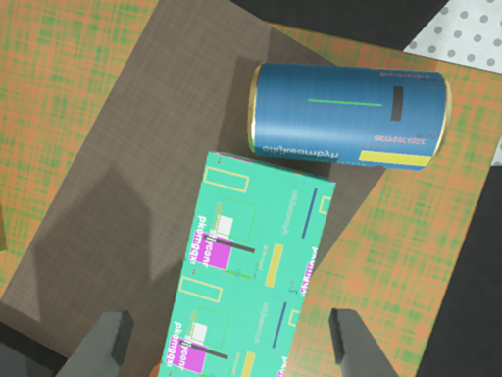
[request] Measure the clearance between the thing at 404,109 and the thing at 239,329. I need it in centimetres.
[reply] 0.4 centimeters
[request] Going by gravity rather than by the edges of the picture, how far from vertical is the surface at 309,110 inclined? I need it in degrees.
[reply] 86°
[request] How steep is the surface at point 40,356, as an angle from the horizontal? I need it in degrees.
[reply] 89°
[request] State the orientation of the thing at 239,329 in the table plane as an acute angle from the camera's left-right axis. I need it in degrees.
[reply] 76°
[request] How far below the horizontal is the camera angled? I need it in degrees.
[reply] 80°
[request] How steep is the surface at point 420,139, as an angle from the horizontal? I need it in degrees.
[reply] 26°
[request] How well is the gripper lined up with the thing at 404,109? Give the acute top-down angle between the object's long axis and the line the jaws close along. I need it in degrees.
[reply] 6°
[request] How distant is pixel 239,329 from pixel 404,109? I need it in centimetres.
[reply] 17.8 centimeters
